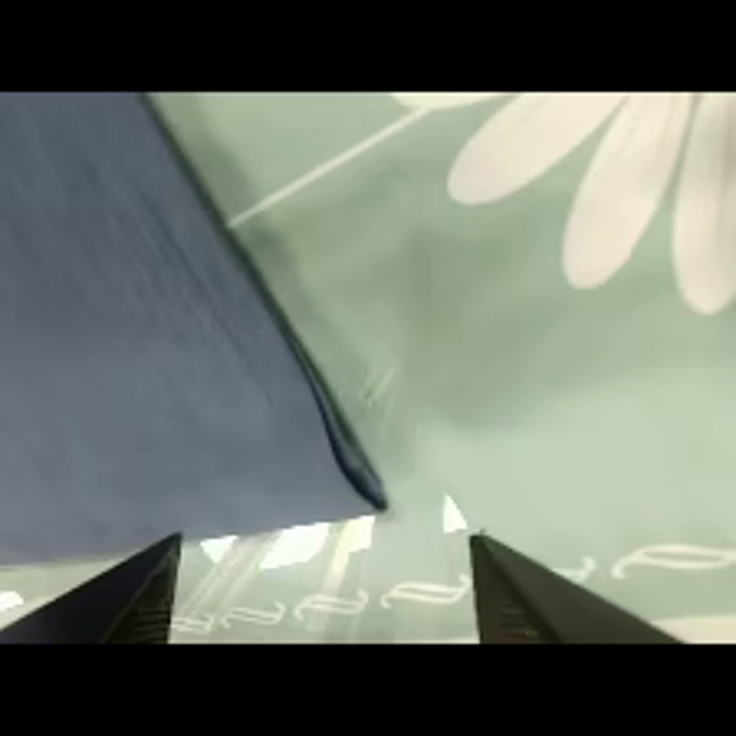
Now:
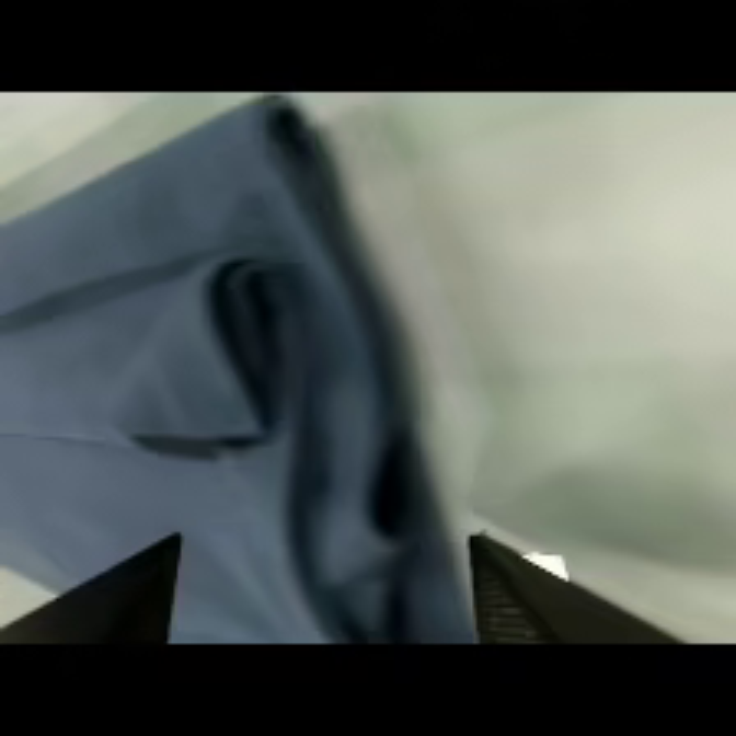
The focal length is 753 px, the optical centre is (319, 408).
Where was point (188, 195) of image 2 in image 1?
out of view
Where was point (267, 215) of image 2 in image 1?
out of view
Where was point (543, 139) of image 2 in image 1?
out of view
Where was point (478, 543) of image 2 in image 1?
on the gripper
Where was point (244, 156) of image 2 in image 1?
out of view
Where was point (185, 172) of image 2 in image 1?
out of view
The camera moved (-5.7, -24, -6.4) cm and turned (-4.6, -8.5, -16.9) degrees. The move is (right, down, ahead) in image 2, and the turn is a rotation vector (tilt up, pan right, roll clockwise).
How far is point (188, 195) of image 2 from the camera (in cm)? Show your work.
Match in image 1: out of view, so can't triangulate
Depth by eye: about 19.2 cm
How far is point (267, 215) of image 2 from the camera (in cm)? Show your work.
Match in image 1: out of view, so can't triangulate
Depth by eye: about 17.9 cm
